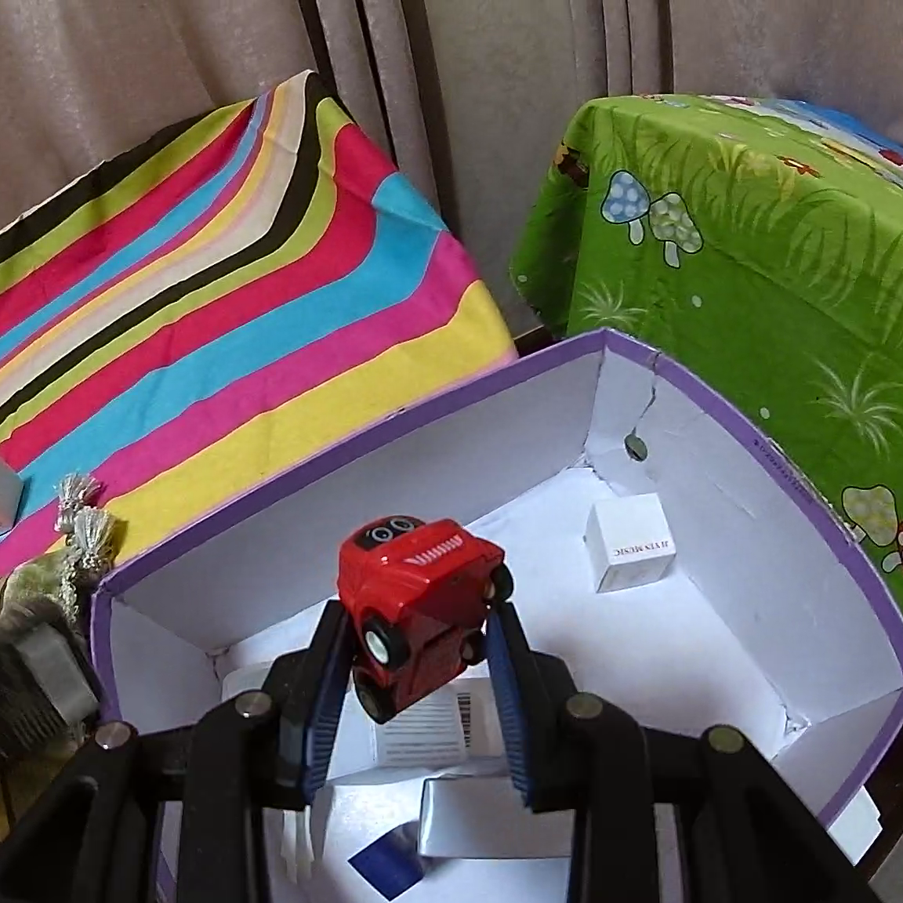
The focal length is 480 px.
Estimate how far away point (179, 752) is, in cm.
6.8
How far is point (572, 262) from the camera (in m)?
0.440
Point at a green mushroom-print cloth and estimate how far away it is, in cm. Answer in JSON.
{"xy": [806, 275], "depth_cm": 22.6}
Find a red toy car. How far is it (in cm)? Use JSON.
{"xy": [422, 604], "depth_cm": 9.8}
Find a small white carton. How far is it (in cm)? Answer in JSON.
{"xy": [630, 545], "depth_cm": 23.8}
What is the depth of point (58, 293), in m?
0.486
